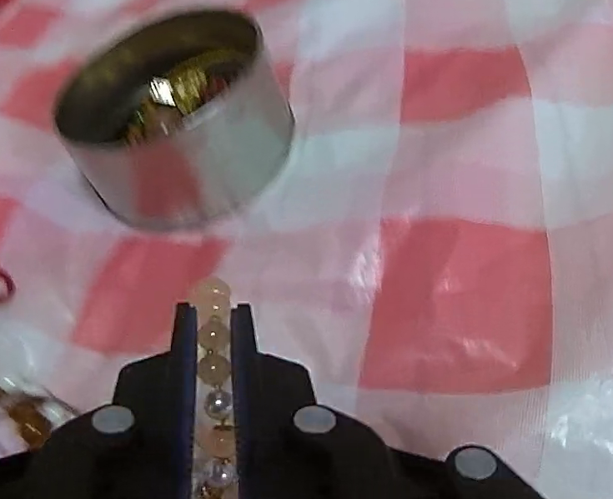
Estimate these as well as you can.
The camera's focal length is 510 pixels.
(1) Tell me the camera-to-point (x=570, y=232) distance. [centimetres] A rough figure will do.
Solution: 15 centimetres.
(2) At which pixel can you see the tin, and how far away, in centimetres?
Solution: (x=178, y=138), 17 centimetres
